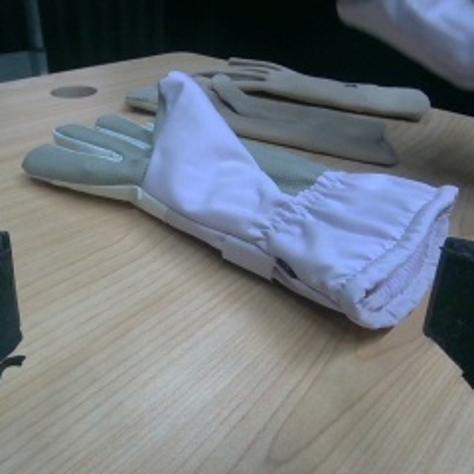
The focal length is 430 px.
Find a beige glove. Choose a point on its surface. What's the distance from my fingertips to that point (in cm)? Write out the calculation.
Where the fingertips would meet: at (218, 265), depth ~ 11.4 cm
Beige glove: at (395, 103), depth ~ 41.5 cm
Ahead = object depth - fingertip depth = 41.5 - 11.4 = 30.1 cm
Right of the fingertips ~ 19.9 cm
Down from the fingertips ~ -13.8 cm
Straight-line distance = sqrt(ahead**2 + right**2 + down**2) = sqrt(30.1**2 + 19.9**2 + (-13.8)**2) = 38.6 cm
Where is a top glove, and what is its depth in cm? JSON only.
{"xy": [342, 241], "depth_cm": 17.5}
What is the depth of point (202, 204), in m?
0.21
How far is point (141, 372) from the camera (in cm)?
15.9
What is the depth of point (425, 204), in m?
0.19
